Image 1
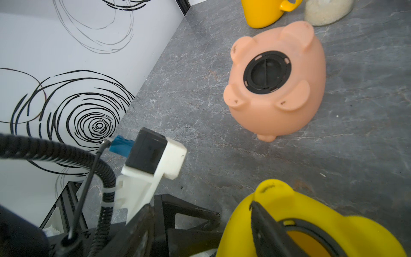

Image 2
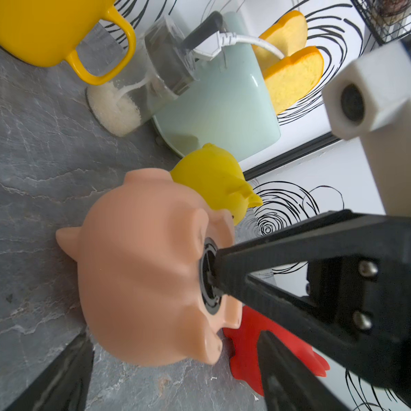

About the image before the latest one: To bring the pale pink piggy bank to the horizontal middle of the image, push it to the left.
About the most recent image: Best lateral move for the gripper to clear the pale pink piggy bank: right.
